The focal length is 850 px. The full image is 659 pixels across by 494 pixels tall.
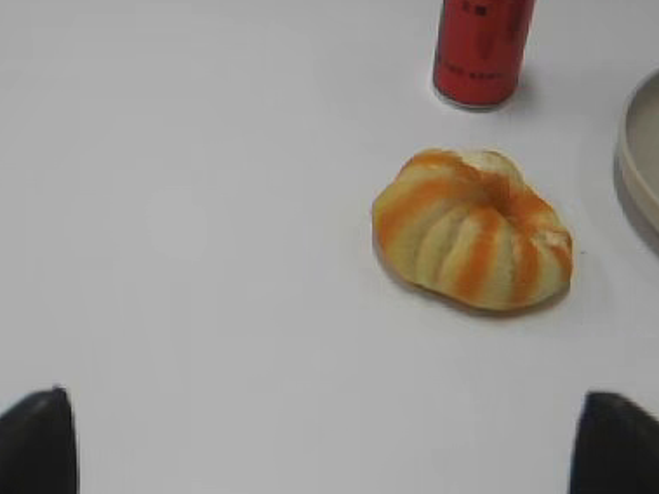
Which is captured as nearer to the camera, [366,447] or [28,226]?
[366,447]

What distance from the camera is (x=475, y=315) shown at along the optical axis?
44.4 centimetres

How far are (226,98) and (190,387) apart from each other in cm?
22.8

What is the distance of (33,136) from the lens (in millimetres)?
537

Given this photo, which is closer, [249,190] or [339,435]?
[339,435]

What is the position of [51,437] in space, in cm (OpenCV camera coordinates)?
(-3.5, 2.4, 10.8)

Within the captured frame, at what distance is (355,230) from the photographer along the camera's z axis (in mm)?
486

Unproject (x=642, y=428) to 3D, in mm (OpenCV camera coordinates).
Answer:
(38, 22, 105)

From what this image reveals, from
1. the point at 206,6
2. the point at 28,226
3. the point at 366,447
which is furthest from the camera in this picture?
the point at 206,6

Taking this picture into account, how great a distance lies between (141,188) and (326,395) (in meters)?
0.180

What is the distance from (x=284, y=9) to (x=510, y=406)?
366 millimetres

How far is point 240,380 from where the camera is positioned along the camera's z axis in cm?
41.5

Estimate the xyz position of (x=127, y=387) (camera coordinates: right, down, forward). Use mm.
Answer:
(-97, 68, 412)

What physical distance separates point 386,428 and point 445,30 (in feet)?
0.841

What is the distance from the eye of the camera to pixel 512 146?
0.537m

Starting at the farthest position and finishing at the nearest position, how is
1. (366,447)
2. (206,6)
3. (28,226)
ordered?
(206,6) → (28,226) → (366,447)

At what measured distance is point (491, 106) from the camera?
559 mm

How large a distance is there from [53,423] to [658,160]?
477 millimetres

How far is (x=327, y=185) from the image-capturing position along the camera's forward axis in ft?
1.677

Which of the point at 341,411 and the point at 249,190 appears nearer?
the point at 341,411

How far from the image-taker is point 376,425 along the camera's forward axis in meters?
0.399

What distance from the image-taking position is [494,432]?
0.398 m

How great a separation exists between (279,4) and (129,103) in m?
0.155
